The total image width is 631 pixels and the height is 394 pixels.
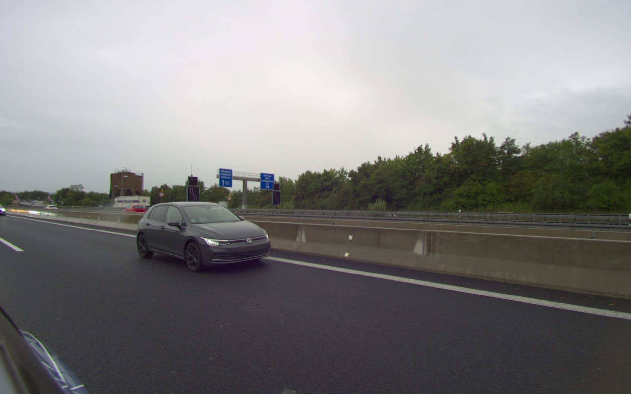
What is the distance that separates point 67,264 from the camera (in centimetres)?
802

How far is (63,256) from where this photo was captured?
9297 millimetres

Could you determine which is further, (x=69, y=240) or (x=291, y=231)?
(x=69, y=240)

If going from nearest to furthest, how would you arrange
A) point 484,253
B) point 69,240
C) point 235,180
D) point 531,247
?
point 531,247
point 484,253
point 69,240
point 235,180

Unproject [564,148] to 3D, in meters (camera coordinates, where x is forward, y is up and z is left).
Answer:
(43.59, 6.16, -33.69)

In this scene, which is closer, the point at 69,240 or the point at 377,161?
the point at 69,240

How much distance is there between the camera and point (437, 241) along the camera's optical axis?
668 cm

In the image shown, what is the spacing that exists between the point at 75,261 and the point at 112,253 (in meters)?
1.23

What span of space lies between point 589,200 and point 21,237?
5055 cm

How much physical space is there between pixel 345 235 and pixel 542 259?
4.01m

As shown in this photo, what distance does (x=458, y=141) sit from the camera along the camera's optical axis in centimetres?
5232

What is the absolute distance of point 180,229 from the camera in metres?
7.54

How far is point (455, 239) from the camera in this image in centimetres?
641

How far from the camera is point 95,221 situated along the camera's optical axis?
21.0m

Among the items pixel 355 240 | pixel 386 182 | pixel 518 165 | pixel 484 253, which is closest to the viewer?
pixel 484 253

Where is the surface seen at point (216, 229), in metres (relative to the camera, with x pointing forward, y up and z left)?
(7.98, -0.80, 2.28)

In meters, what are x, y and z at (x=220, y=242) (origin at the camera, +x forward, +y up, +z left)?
(7.62, -1.05, 2.11)

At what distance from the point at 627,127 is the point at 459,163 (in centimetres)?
1889

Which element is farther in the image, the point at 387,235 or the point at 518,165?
the point at 518,165

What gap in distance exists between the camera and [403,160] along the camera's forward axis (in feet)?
196

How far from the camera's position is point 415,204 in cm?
5619

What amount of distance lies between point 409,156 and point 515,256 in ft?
187

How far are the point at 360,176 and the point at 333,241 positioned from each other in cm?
6029
